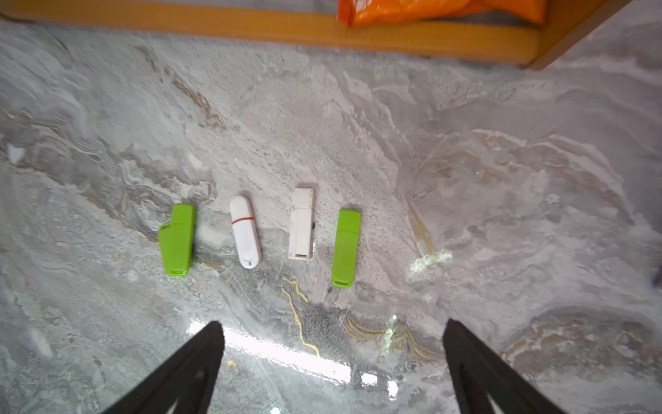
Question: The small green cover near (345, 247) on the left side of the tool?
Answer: No.

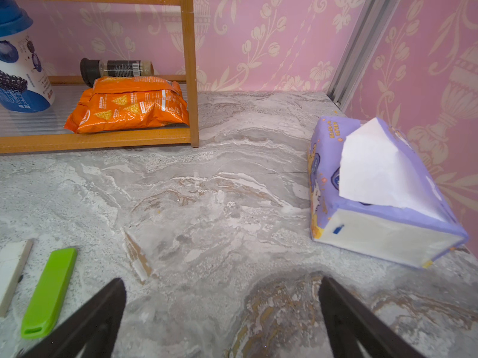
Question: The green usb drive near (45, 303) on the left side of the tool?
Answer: Yes.

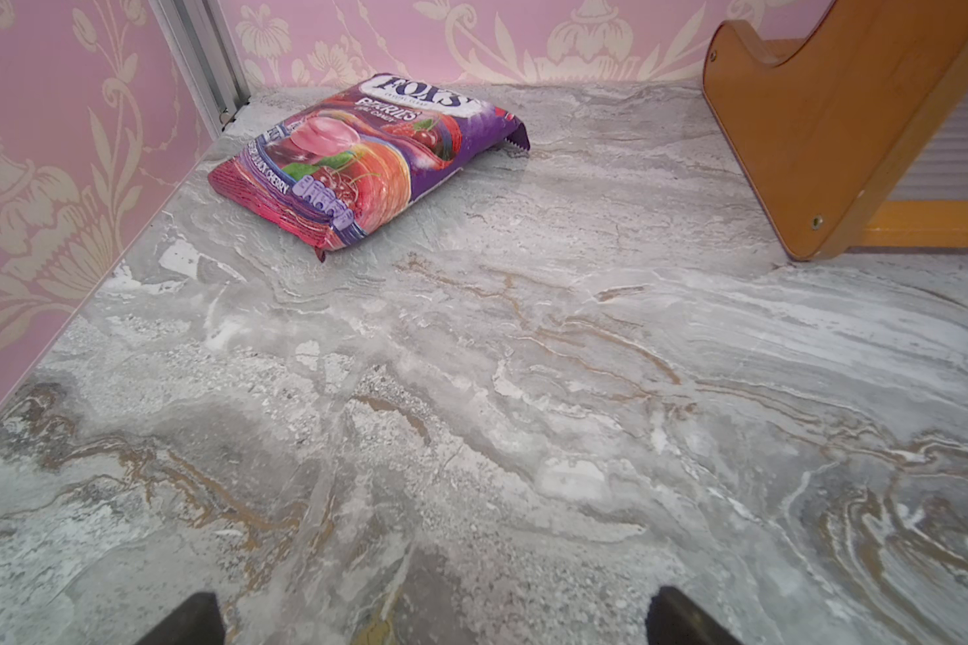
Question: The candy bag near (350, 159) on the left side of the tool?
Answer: Yes.

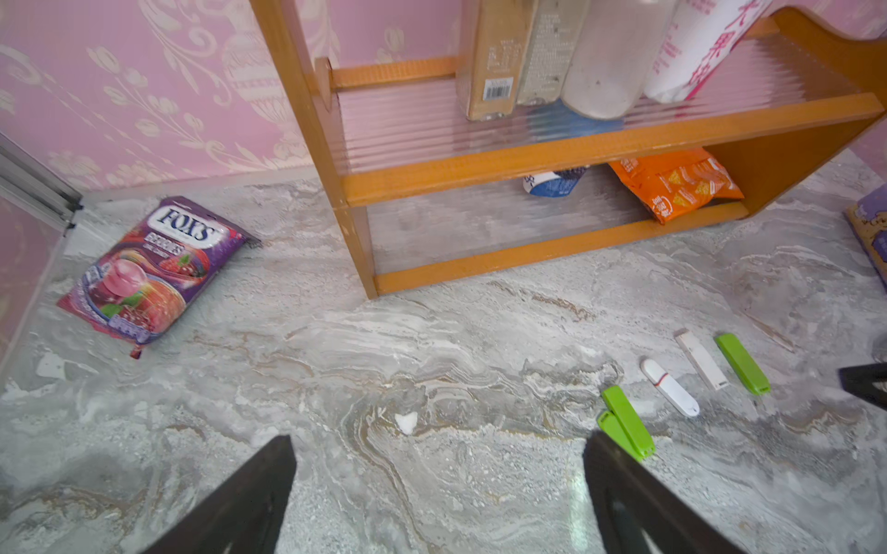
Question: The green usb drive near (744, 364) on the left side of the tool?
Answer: No.

